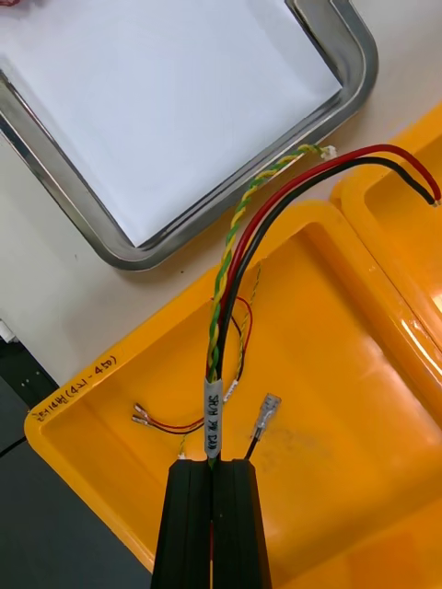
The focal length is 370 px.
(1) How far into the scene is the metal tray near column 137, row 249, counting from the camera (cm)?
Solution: 31.5
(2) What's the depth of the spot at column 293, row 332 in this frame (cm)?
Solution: 33.0
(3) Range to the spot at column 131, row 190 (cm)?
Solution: 31.2
